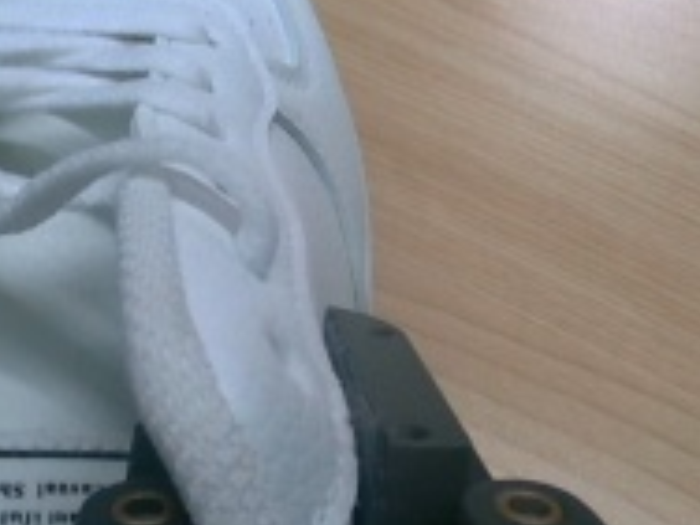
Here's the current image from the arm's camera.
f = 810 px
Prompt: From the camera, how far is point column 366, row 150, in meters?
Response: roughly 0.218 m

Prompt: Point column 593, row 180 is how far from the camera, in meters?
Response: roughly 0.224 m

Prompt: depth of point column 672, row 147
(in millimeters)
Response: roughly 234 mm

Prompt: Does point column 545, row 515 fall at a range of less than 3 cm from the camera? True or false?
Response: false

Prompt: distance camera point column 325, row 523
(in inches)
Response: roughly 3.0 in

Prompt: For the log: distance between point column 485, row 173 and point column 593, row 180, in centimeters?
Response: roughly 2.8 cm

